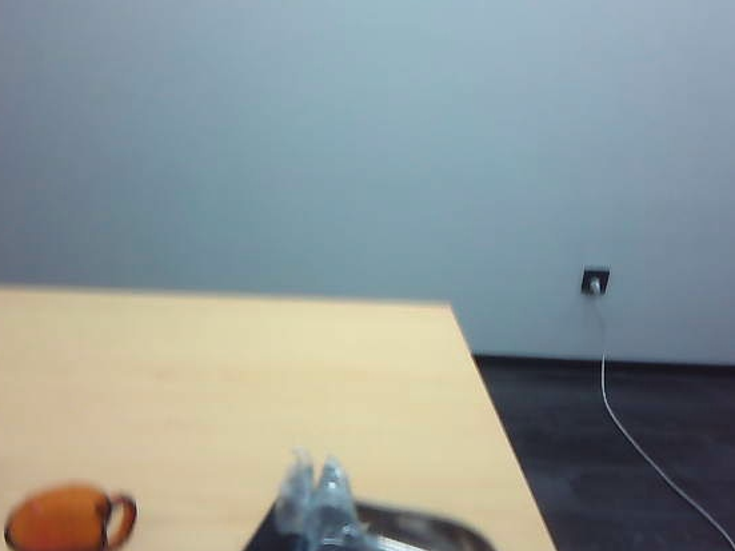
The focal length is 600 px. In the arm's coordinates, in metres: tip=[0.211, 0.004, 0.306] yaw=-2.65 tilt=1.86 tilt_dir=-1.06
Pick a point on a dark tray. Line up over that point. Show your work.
Dark tray: at (434, 540)
Going straight down, the gripper lands: below the picture
Offset right in the picture ≈ 0.060 m
Offset up in the picture ≈ 0.255 m
Picture right, in the arm's axes = (cos(yaw), sin(yaw)) = (cos(-2.65), sin(-2.65)) = (-0.882, -0.472)
Picture up, in the arm's axes = (-sin(yaw), cos(yaw)) = (0.472, -0.882)
Move = offset right · picture right + offset up · picture up = 0.060 · (-0.882, -0.472) + 0.255 · (0.472, -0.882) = (0.067, -0.253) m
Target = tip + move = (0.211, 0.004) + (0.067, -0.253) = (0.278, -0.249) m
Distance to move = √(0.067² + (-0.253)²) = 0.262 m
Lined up already (within 0.02 m)? 0.262 ≥ 0.02, so no
